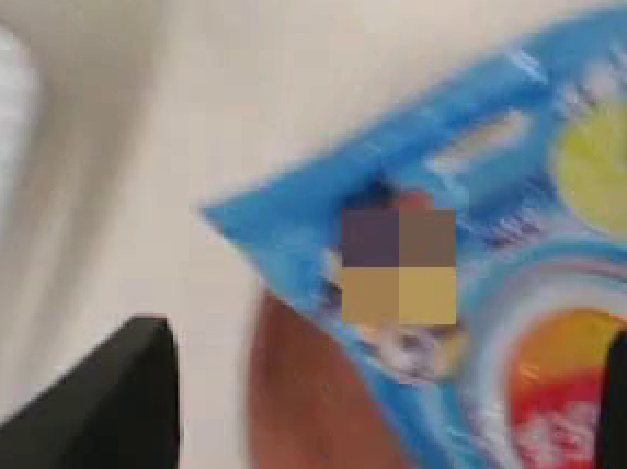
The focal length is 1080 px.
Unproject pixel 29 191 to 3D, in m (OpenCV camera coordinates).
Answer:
(-0.072, -0.011, 0.281)

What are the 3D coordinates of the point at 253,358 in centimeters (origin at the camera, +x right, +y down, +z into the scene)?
(-1.4, 2.9, 26.1)

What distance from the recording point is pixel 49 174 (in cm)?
27.8

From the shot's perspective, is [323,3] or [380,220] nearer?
[380,220]

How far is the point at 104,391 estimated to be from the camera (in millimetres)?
98

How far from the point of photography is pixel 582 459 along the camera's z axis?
194mm

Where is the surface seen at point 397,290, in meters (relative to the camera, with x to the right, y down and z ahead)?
(0.016, 0.010, 0.204)

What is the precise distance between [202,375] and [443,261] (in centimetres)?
10.0

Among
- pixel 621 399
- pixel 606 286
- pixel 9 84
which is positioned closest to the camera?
pixel 621 399

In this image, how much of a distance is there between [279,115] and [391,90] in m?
0.028

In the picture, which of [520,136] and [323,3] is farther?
[323,3]

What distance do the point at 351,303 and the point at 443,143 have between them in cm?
3.7

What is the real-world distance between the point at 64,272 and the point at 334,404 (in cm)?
7.8

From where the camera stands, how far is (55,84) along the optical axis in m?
0.272

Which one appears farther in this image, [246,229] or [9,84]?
[9,84]

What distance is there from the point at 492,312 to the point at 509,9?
0.081m

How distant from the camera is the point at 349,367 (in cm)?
25.7

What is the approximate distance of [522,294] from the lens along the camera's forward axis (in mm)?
191

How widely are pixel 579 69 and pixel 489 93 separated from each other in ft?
0.056

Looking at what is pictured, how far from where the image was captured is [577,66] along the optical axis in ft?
0.605

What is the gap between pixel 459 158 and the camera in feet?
0.640

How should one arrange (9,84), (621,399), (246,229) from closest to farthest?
(621,399) → (246,229) → (9,84)

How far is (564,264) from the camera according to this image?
185mm
